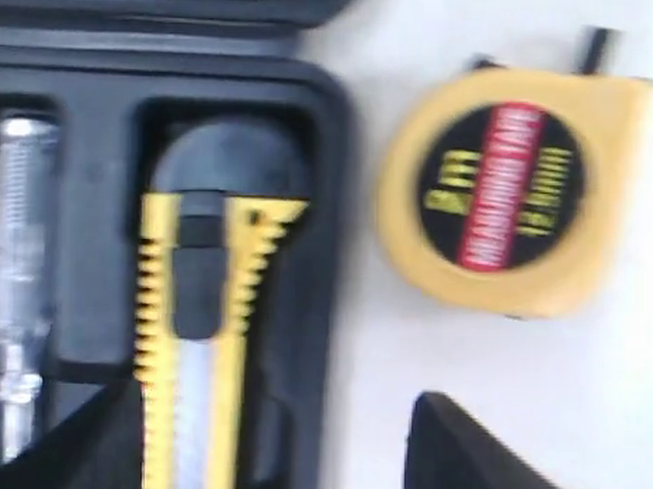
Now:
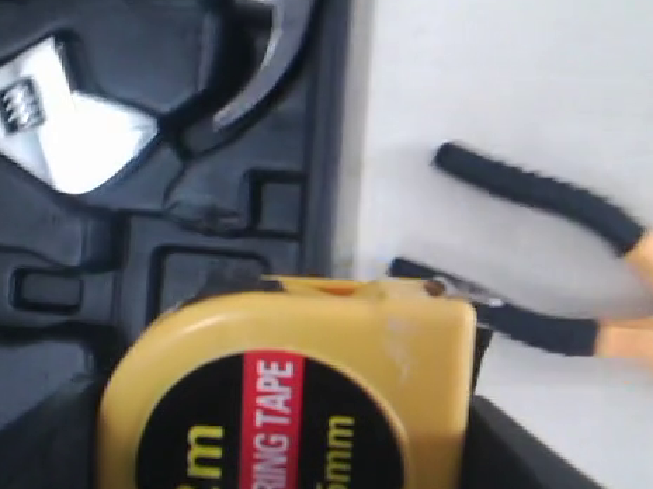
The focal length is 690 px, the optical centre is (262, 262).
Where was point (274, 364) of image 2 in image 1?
moved
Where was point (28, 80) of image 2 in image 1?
out of view
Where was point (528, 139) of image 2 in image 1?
out of view
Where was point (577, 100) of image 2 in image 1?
out of view
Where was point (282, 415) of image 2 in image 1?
moved
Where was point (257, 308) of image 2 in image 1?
moved
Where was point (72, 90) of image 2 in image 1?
out of view
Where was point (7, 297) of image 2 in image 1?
out of view
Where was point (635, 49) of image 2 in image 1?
out of view
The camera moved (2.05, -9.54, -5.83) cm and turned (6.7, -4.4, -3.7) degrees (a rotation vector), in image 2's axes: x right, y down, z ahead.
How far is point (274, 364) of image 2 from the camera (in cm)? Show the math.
In image 1: it moved, so can't triangulate
Depth by eye ≈ 10.2 cm
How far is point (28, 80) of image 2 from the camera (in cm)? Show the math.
In image 1: out of view, so can't triangulate
Depth by eye ≈ 22.9 cm
